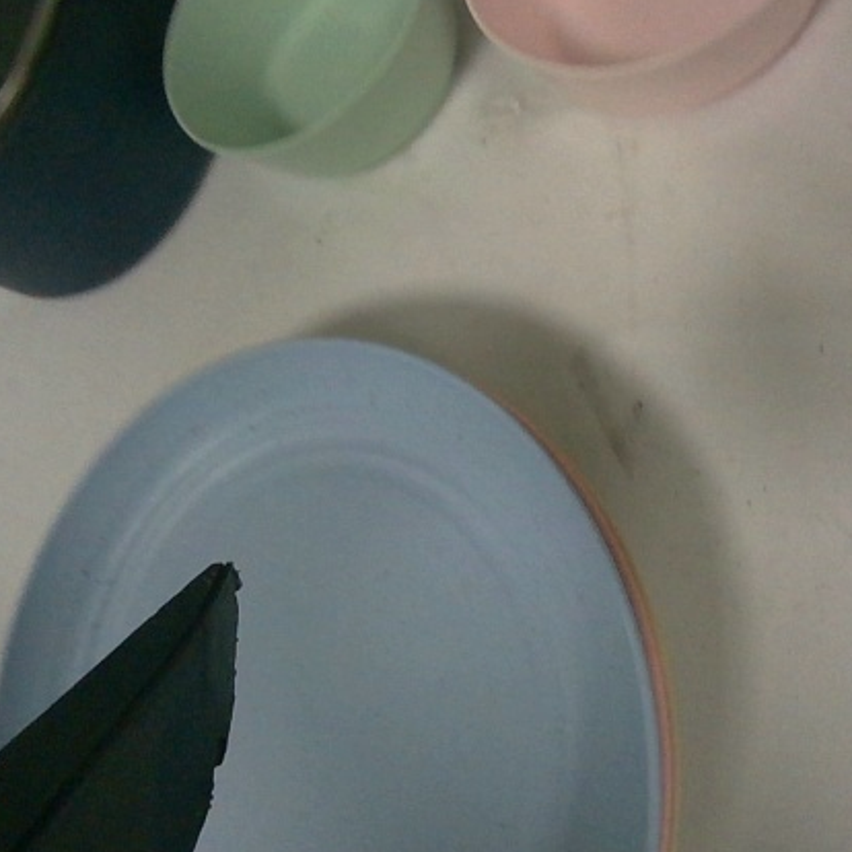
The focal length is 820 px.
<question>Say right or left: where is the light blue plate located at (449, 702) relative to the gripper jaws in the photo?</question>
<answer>left</answer>
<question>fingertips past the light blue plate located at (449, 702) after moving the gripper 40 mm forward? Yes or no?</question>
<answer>no</answer>
